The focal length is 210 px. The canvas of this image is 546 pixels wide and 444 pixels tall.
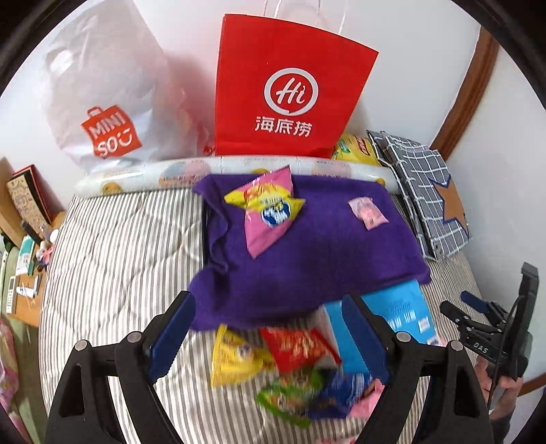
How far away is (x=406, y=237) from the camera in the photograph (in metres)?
0.305

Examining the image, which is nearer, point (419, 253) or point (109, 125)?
point (109, 125)

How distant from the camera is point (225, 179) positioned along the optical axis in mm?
302

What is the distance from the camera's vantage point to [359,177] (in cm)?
36.0

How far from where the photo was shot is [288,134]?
12.95 inches

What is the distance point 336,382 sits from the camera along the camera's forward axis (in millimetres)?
140

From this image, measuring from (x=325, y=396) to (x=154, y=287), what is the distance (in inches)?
8.74

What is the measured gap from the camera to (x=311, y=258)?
28.4cm

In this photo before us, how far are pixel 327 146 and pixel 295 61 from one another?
0.568ft

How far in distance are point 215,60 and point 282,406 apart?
520 mm

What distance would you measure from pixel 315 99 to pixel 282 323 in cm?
32.2

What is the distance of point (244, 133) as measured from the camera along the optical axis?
31.9 centimetres

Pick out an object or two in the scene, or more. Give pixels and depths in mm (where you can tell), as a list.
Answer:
- purple cloth [307,259]: 281 mm
- blue box [399,314]: 194 mm
- red paper bag [289,88]: 258 mm
- white plastic bag [105,102]
- patterned roll [222,171]: 298 mm
- small pink packet [368,211]: 331 mm

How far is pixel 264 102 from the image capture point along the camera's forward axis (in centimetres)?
27.5

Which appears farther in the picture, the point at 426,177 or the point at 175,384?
the point at 426,177

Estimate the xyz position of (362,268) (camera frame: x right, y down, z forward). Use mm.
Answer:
(138, 46, 288)

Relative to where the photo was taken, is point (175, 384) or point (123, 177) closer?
point (175, 384)

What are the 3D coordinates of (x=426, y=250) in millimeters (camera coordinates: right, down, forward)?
(310, 25, 330)
